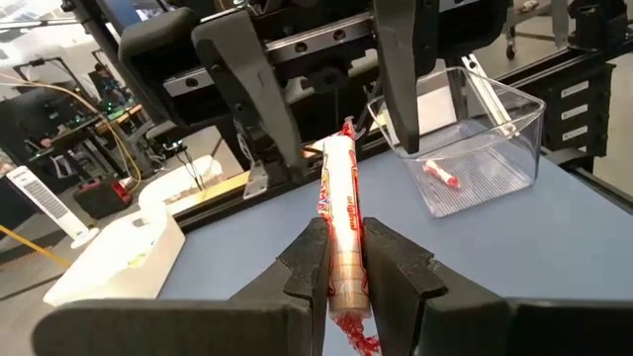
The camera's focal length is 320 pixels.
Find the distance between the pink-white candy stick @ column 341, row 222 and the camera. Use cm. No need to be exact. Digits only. 10
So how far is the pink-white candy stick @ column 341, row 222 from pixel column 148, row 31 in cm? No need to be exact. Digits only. 12
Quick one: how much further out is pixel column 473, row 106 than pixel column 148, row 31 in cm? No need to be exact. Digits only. 37
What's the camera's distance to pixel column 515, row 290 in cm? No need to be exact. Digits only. 28
